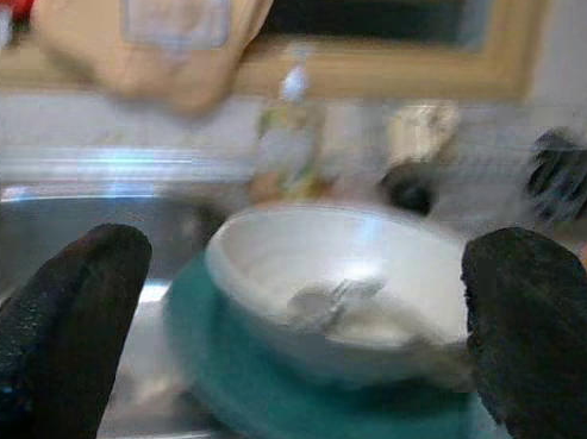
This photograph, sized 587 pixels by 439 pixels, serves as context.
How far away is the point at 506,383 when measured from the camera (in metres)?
0.086

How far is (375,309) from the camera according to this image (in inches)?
12.40

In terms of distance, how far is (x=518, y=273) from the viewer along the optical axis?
8.3cm

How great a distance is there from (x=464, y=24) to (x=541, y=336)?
30.86 inches

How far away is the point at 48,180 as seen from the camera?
1.947ft

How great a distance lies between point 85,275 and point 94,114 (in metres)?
0.614

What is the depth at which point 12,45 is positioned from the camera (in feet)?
2.001

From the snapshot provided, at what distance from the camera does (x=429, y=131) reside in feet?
1.908

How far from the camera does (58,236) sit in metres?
0.568

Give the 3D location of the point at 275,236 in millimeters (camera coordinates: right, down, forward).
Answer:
(-12, 11, 323)

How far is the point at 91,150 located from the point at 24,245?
15.3 cm

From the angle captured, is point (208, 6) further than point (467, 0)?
No

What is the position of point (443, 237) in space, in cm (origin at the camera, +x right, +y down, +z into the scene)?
(9.6, 1.1, 31.5)

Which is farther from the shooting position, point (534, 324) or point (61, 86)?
point (61, 86)

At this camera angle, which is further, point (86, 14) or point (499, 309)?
point (86, 14)

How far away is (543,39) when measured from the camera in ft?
2.323

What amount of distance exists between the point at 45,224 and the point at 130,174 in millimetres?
120

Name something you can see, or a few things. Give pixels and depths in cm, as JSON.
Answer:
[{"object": "bowl", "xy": [338, 274], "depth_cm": 33.2}, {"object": "tan cloth", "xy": [83, 6], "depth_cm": 56.5}, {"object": "utensil", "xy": [329, 299], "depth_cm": 32.0}]
